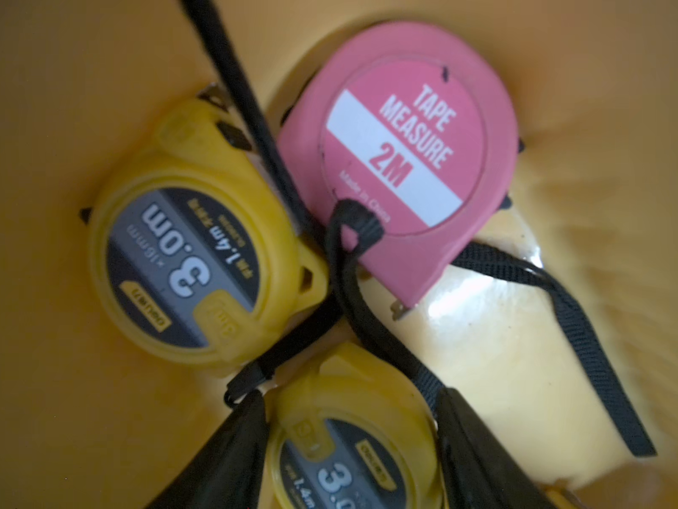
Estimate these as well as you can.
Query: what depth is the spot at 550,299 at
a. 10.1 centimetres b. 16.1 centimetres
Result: a
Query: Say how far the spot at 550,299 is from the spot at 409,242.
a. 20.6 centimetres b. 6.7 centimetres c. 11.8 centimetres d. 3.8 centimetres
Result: b
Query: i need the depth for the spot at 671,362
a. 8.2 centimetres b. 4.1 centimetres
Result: a
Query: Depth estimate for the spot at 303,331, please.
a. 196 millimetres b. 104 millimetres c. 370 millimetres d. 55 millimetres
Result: b
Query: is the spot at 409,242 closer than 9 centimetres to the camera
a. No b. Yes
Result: b
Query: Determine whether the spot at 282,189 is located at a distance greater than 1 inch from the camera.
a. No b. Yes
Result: b
